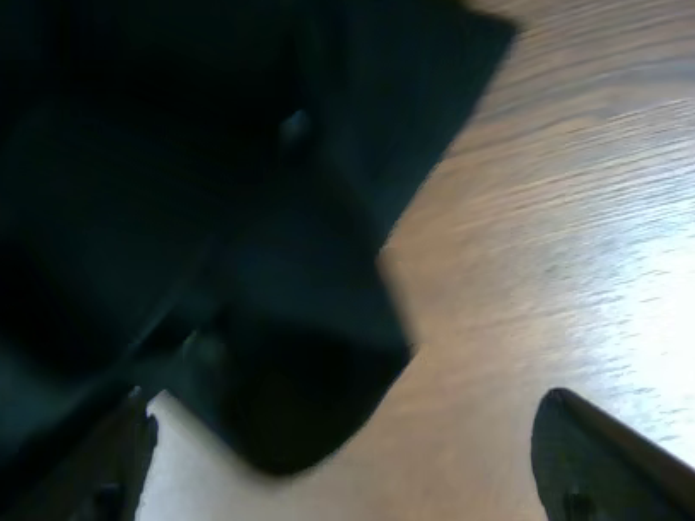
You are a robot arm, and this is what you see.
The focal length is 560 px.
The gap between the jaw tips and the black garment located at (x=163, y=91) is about 15.4 centimeters.
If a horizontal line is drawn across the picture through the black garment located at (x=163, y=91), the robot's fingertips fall below it.
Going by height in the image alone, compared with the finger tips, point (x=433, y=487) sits lower.
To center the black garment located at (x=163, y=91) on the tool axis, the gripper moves 6.8 centimeters left and 2.6 centimeters up.
